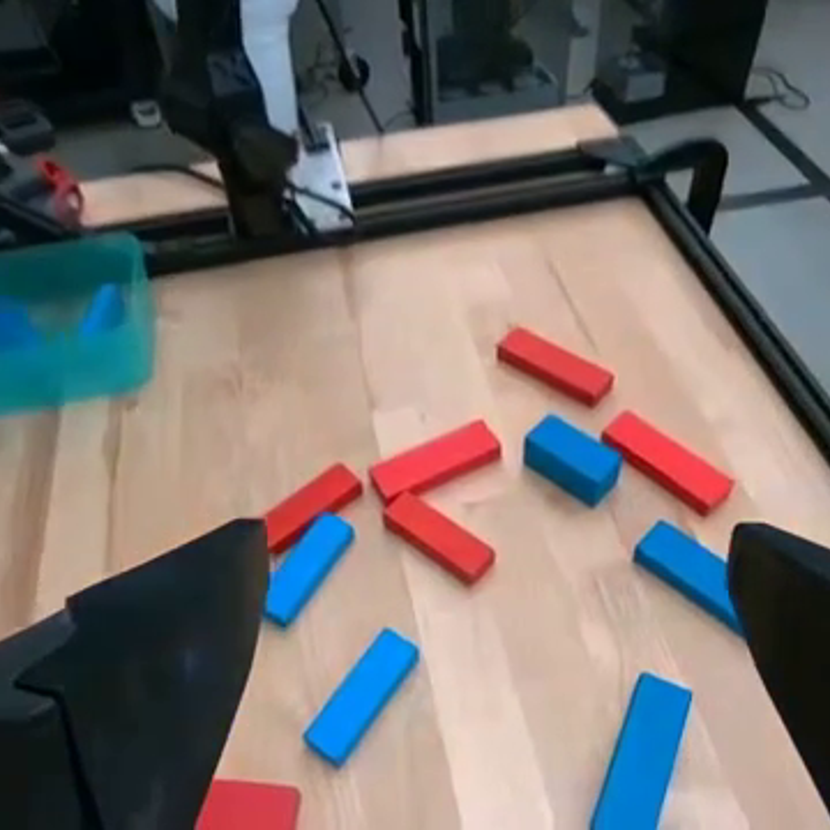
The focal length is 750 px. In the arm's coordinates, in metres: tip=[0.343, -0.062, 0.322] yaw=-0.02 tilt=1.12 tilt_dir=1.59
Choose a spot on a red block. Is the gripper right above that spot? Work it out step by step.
Red block: at (667, 462)
Spot straight below the gripper: below the image
Offset right in the image ≈ 0.120 m
Offset up in the image ≈ 0.264 m
Image right, in the arm's axes = (cos(yaw), sin(yaw)) = (cos(-0.02), sin(-0.02)) = (1.000, -0.020)
Image up, in the arm's axes = (-sin(yaw), cos(yaw)) = (0.020, 1.000)
Move = offset right × image right + offset up × image up = 0.120 × (1.000, -0.020) + 0.264 × (0.020, 1.000) = (0.125, 0.262) m
Target = tip + move = (0.343, -0.062) + (0.125, 0.262) = (0.468, 0.200) m
Length of the move = √(0.125² + 0.262²) = 0.290 m
Lined up (within 0.02 m)? 0.290 ≥ 0.02, so no
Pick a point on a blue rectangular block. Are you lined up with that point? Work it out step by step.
Blue rectangular block: at (568, 457)
Spot straight below the gripper: below the image
Offset right in the image ≈ 0.051 m
Offset up in the image ≈ 0.258 m
Image right, in the arm's axes = (cos(yaw), sin(yaw)) = (cos(-0.02), sin(-0.02)) = (1.000, -0.020)
Image up, in the arm's axes = (-sin(yaw), cos(yaw)) = (0.020, 1.000)
Move = offset right × image right + offset up × image up = 0.051 × (1.000, -0.020) + 0.258 × (0.020, 1.000) = (0.056, 0.257) m
Target = tip + move = (0.343, -0.062) + (0.056, 0.257) = (0.399, 0.195) m
Length of the move = √(0.056² + 0.257²) = 0.263 m
Lined up (within 0.02 m)? 0.263 ≥ 0.02, so no
